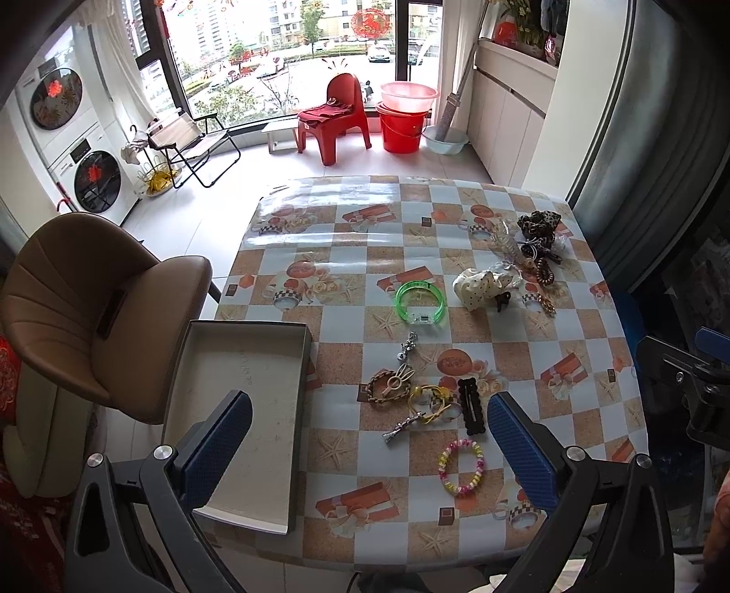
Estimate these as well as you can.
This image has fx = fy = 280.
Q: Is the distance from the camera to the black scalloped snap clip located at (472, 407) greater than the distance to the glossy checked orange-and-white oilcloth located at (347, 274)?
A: no
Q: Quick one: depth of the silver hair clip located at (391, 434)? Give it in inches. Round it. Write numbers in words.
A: fourteen inches
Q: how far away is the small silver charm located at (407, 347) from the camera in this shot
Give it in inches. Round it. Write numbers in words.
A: sixteen inches
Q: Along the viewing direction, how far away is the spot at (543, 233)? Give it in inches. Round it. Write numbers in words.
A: nineteen inches
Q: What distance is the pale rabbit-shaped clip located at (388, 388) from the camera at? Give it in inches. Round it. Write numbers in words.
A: fifteen inches
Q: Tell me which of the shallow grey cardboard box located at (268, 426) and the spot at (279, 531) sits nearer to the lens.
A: the spot at (279, 531)
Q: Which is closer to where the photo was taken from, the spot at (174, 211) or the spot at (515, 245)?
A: the spot at (515, 245)
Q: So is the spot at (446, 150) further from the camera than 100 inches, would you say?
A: no
